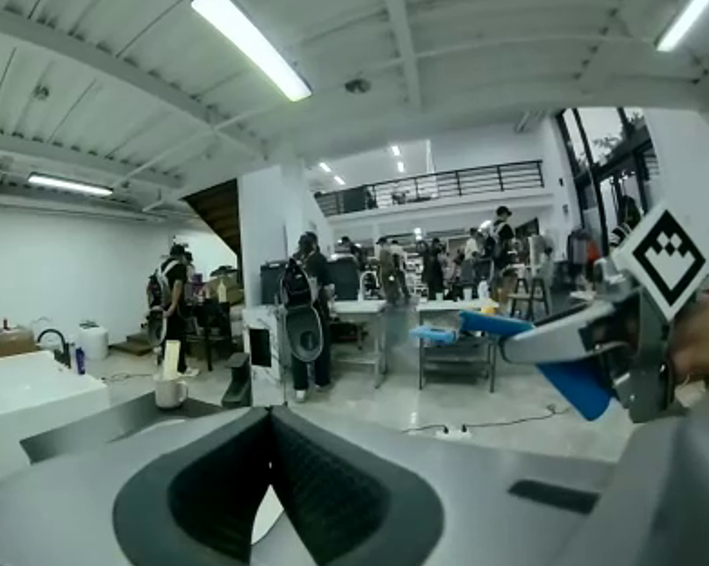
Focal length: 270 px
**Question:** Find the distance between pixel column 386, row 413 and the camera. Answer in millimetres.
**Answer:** 2149 mm

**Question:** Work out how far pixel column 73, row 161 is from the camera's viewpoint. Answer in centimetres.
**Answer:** 187.0 cm

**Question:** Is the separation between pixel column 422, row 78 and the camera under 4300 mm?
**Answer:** Yes

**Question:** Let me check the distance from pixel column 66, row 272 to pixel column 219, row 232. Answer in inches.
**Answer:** 111.7 in

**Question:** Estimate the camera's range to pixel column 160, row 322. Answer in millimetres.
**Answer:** 2528 mm

